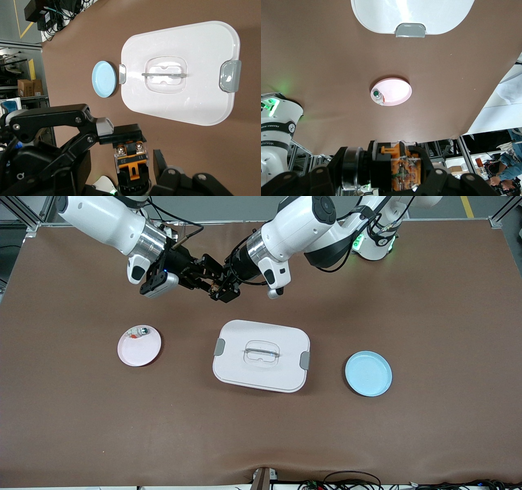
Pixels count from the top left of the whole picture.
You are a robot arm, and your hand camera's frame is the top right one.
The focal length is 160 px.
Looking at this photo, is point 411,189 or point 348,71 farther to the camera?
point 348,71

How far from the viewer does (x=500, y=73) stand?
0.713 metres

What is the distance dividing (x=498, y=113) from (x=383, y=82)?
2.790 ft

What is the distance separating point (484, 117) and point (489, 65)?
532mm

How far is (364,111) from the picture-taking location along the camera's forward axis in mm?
825

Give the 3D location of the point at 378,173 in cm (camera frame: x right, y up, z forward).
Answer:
(-1.1, -5.7, 12.2)

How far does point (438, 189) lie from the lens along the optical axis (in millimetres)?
87

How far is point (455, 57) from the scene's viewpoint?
611 millimetres

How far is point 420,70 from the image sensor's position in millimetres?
643

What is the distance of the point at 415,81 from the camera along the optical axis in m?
0.693

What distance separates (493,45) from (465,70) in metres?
0.133

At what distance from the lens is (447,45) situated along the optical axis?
0.560 meters

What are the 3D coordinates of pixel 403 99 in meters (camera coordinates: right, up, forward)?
(0.051, 0.001, 0.759)

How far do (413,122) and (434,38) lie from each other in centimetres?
56.6

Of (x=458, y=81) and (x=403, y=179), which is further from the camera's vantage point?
(x=458, y=81)

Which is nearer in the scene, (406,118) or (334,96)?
(334,96)

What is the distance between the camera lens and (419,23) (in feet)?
1.070

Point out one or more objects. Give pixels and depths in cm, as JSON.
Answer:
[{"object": "orange switch", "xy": [399, 167], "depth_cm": 12.3}]
